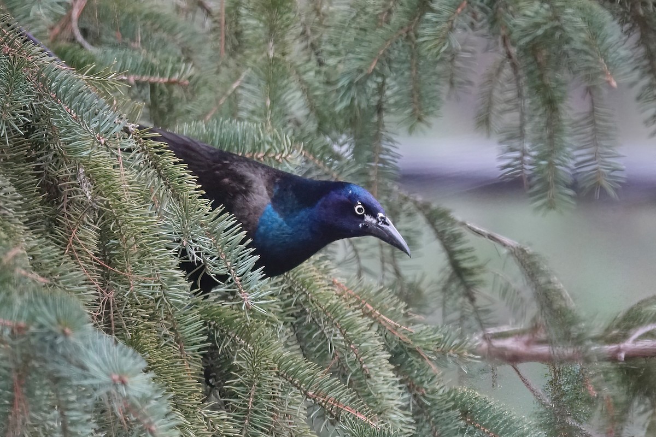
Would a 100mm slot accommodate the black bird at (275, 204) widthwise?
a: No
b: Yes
b
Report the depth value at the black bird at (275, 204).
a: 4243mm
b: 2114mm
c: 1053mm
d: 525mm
d
